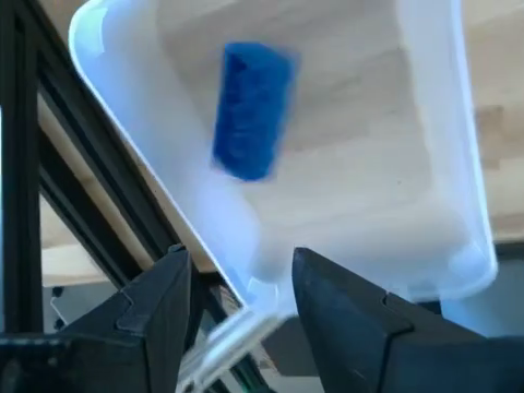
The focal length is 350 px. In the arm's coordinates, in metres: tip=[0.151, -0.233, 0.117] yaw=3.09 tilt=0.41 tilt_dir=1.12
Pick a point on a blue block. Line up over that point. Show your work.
Blue block: at (250, 109)
Spot straight below the gripper: (261, 111)
Offset right in the image ~ -0.006 m
Offset up in the image ~ 0.001 m
Image right, in the arm's axes = (cos(yaw), sin(yaw)) = (cos(3.09), sin(3.09)) = (-0.999, 0.052)
Image up, in the arm's axes = (-sin(yaw), cos(yaw)) = (-0.052, -0.999)
Move = offset right * image right + offset up * image up = -0.006 * (-0.999, 0.052) + 0.001 * (-0.052, -0.999) = (0.006, -0.001) m
New position = tip + move = (0.151, -0.233) + (0.006, -0.001) = (0.157, -0.234) m
Distance to move = sqrt(0.006**2 + (-0.001)**2) = 0.006 m
Lined up before moving (within 0.02 m)? 0.006 < 0.02, so yes
